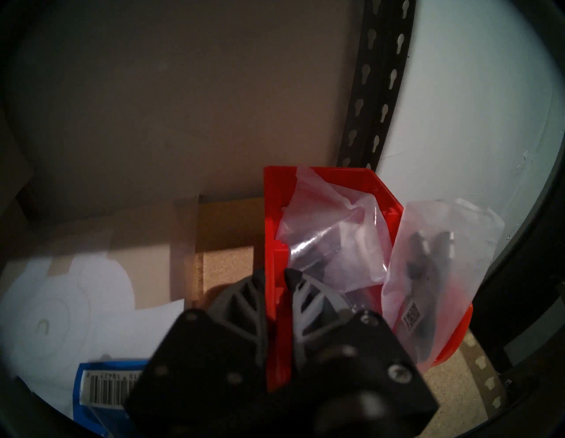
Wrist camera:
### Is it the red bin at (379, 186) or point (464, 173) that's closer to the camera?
the red bin at (379, 186)

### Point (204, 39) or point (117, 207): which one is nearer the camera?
point (204, 39)

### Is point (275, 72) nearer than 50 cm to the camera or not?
yep

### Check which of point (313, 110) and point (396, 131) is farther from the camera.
point (396, 131)

